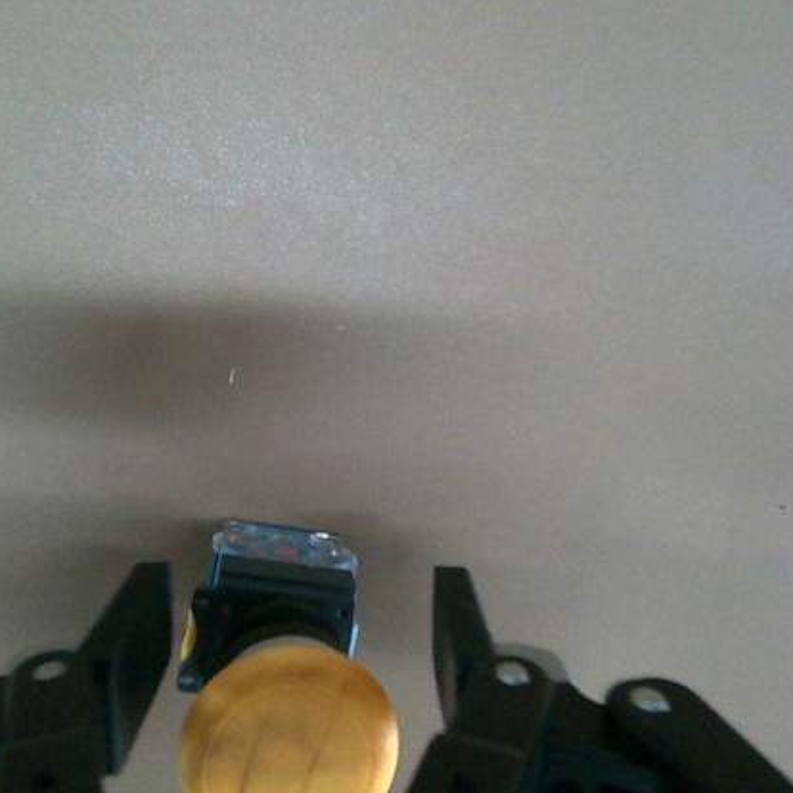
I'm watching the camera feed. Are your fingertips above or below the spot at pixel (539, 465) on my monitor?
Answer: below
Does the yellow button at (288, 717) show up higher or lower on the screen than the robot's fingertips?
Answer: lower
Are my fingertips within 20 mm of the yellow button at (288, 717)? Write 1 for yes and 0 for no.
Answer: 0
